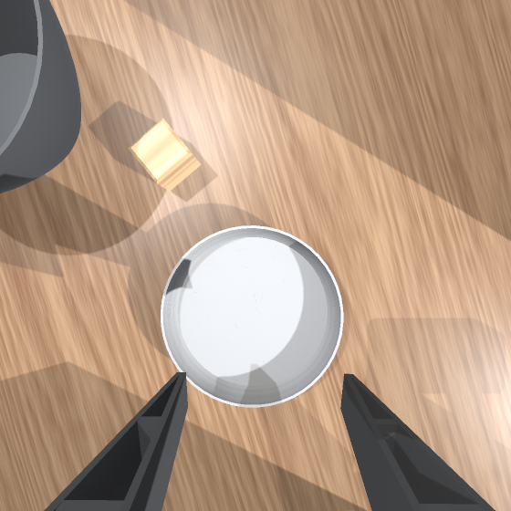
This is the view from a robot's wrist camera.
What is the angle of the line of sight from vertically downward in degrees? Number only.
3
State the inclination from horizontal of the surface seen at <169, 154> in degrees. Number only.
0
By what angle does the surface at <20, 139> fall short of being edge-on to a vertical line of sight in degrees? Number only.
7
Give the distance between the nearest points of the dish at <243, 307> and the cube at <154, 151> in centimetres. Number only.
3.1
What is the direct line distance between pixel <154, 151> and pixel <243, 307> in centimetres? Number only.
8.3
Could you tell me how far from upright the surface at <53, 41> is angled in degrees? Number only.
8
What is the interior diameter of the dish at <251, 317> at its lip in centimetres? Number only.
8.2
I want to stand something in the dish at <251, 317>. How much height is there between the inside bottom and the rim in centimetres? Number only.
1.1
